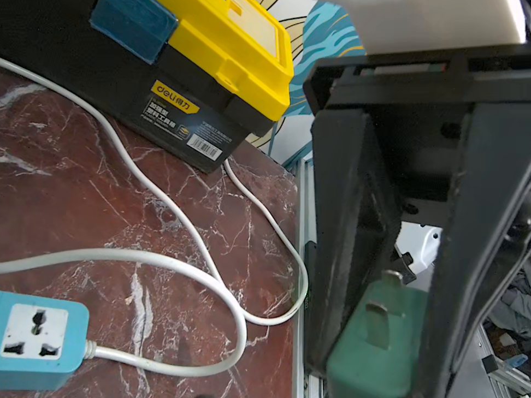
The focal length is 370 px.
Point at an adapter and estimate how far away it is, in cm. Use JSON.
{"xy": [372, 373], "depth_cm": 10.0}
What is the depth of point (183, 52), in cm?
38.2
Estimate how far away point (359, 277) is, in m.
0.14
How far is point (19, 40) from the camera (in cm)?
37.5
